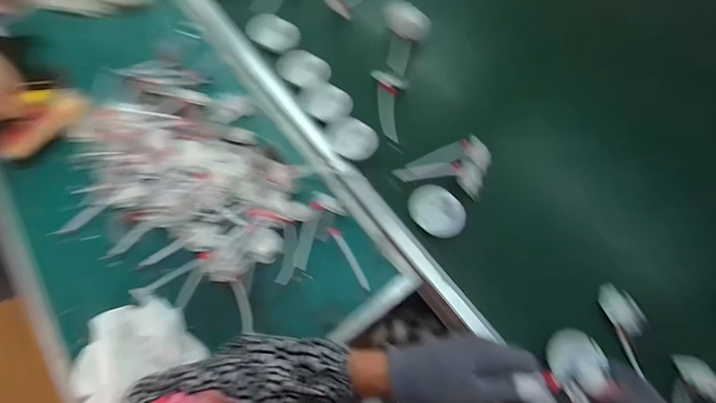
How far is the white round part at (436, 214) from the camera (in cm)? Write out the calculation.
Endpoints: (412, 191), (461, 231)
True size ≈ 10.0 cm
Apparent size = sqrt((461 - 412)^2 + (231 - 191)^2) = 63 px
Focal length ≈ 340 px
Distance from the camera = focal length * true size / apparent size = 340 * 10.0 / 63 = 54.0 cm
